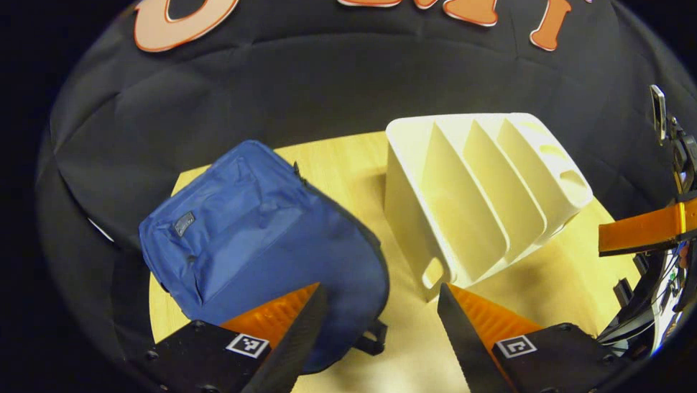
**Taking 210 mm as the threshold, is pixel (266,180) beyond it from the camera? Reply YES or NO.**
YES

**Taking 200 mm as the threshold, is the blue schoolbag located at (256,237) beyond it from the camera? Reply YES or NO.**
YES

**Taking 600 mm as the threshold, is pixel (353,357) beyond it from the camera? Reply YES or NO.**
NO

